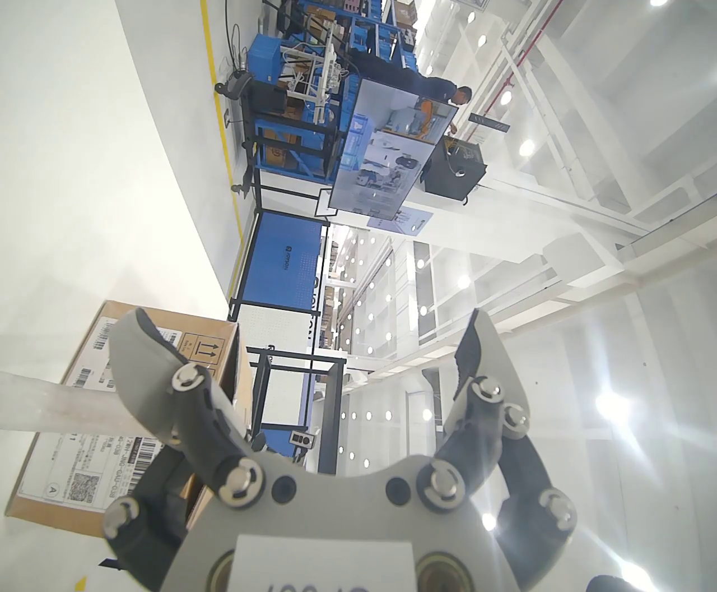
At what distance from the camera does the point at column 518, row 195 appear? Around 4.35m.
At what distance from the camera does the point at column 555, row 213 appear? Around 4.48m.
At what distance from the camera does the point at column 92, row 311 appear? Around 0.29m.
At what distance from the camera does the point at column 361, row 307 appear? Around 7.46m.
At what distance from the camera does the point at column 508, row 296 appear? Around 5.33m.
At what distance from the camera does the point at column 397, row 190 appear? Around 2.96m.
